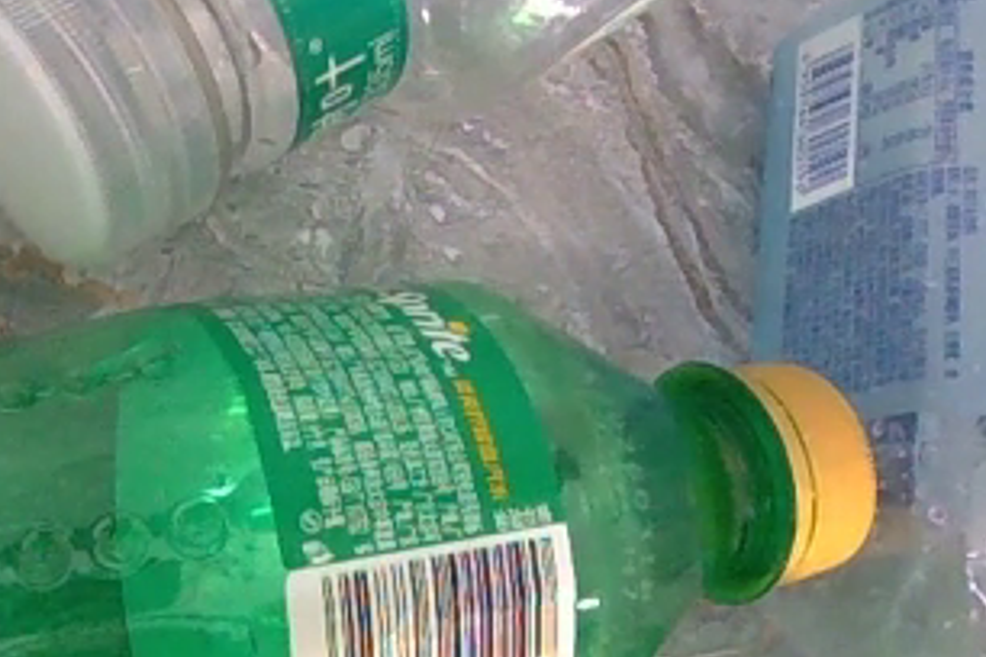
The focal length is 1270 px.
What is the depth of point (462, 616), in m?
0.120
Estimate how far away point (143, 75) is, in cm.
14.0
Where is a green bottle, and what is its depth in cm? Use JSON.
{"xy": [185, 594], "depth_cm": 11.1}
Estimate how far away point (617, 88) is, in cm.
22.8
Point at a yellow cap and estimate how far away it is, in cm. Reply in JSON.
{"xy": [823, 433], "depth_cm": 16.6}
